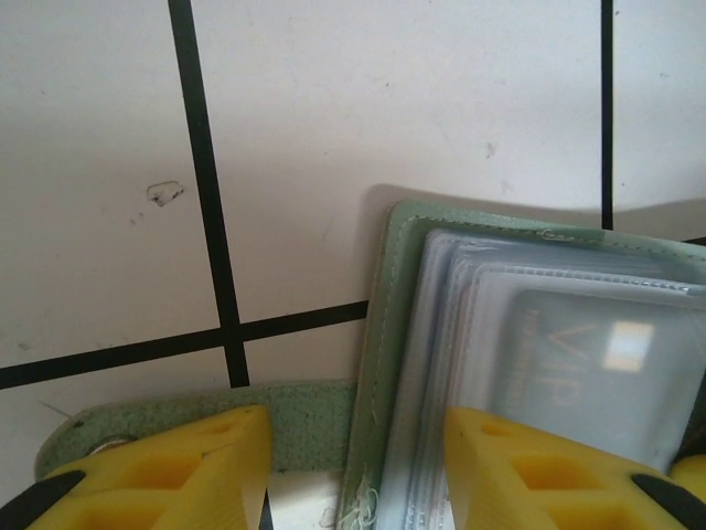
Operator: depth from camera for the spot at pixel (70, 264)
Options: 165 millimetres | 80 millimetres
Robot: 80 millimetres
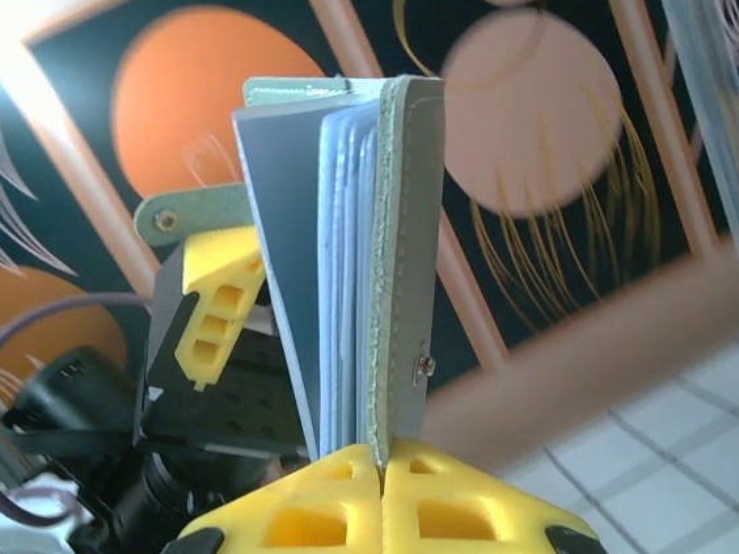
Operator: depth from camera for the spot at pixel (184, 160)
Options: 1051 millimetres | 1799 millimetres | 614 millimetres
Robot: 614 millimetres
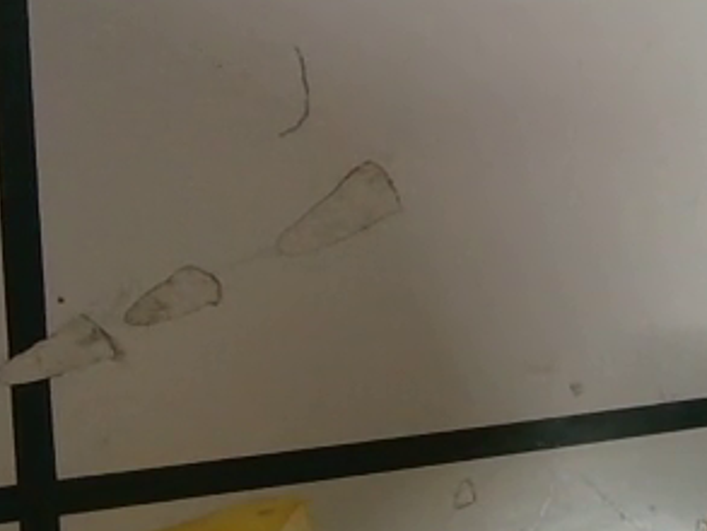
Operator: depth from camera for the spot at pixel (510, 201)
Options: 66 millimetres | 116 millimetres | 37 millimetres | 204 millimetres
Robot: 116 millimetres
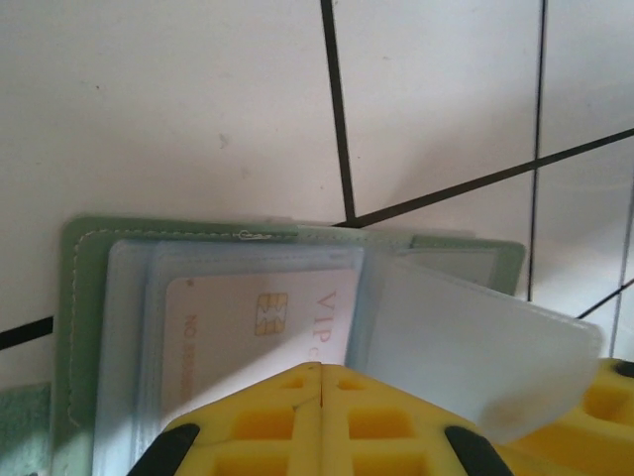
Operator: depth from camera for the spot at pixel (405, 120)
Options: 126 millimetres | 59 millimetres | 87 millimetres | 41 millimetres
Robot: 126 millimetres
